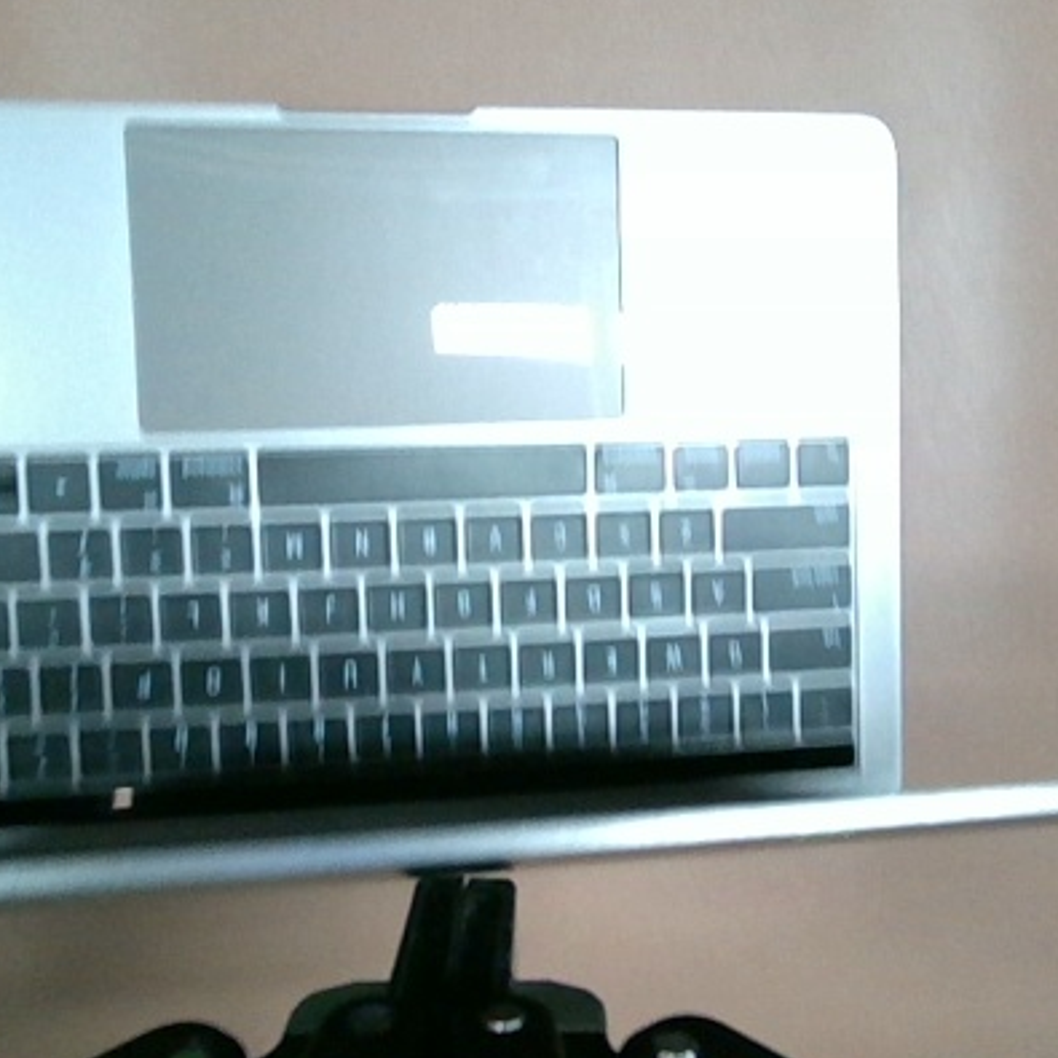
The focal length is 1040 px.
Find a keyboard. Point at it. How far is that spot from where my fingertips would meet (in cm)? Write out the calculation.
Where the fingertips would meet: at (465, 942), depth ~ 16.4 cm
Keyboard: at (250, 625), depth ~ 28.8 cm
Ahead = object depth - fingertip depth = 28.8 - 16.4 = 12.4 cm
Right of the fingertips ~ -6.7 cm
Down from the fingertips ~ -4.1 cm
Straight-line distance = sqrt(ahead**2 + right**2 + down**2) = sqrt(12.4**2 + (-6.7)**2 + (-4.1)**2) = 14.7 cm
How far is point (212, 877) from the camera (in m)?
0.292
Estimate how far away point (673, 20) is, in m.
0.300
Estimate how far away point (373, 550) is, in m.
0.291
